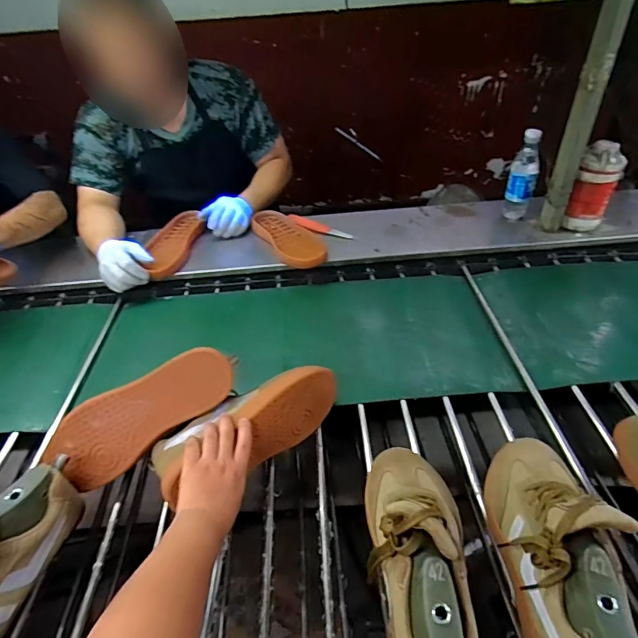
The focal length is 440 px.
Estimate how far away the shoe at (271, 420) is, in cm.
63.1
